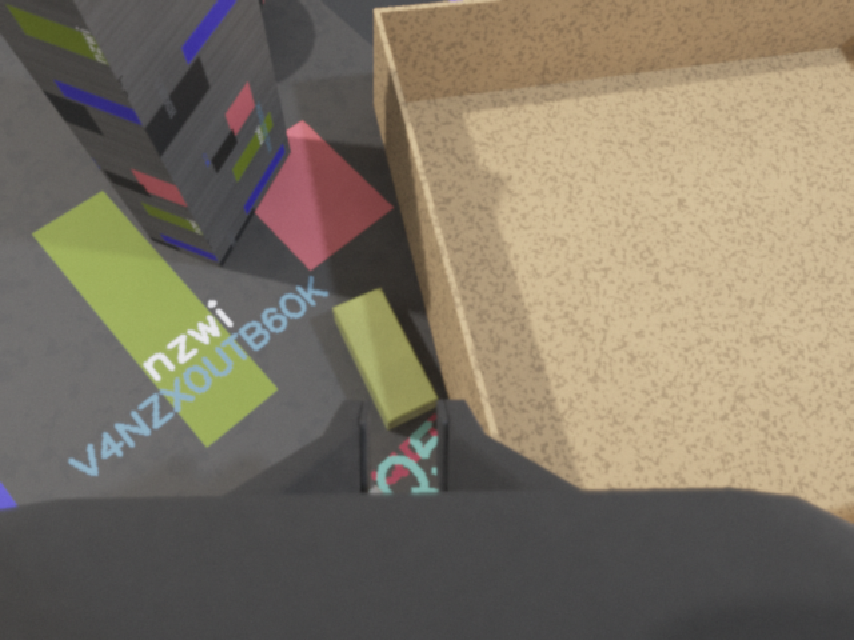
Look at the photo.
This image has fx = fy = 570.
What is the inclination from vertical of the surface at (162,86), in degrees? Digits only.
0

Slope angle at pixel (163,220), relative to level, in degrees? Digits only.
90

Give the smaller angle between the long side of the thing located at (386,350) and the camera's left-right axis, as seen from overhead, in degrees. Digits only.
63

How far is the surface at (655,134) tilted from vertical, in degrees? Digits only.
90

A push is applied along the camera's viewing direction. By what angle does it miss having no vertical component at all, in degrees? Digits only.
68

